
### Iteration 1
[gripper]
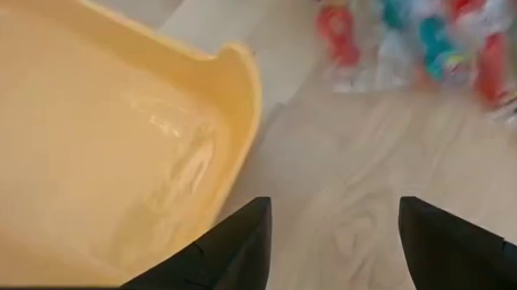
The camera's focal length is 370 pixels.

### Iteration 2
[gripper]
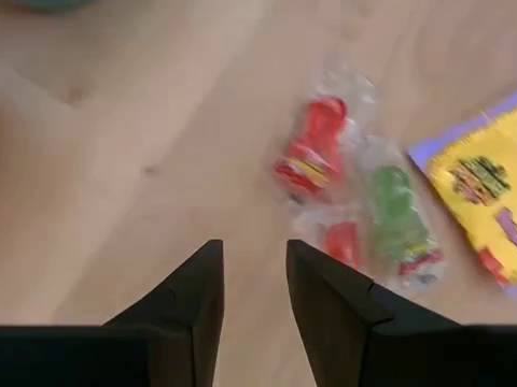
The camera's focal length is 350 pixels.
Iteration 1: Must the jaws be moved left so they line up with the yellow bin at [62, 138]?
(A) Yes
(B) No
(A)
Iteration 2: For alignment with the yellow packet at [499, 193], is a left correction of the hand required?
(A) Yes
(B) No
(B)
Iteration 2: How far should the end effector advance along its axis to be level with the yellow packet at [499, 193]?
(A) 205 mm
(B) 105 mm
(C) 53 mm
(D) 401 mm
(C)
